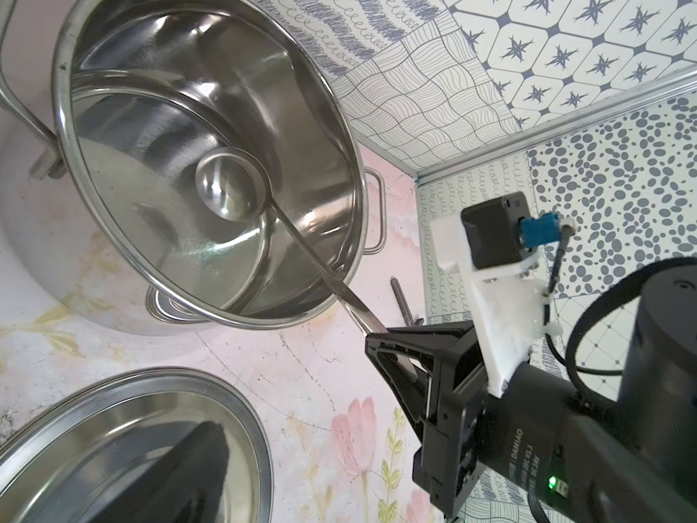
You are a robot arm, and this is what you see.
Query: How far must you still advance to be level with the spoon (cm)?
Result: approximately 27.1 centimeters
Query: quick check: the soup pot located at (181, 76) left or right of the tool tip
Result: left
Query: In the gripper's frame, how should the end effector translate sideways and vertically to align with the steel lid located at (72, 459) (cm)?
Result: left by 24.9 centimeters / down by 17.8 centimeters
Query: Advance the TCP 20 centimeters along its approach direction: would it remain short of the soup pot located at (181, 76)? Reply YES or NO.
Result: YES
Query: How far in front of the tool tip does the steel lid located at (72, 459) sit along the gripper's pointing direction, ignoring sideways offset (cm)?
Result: approximately 11.0 centimeters
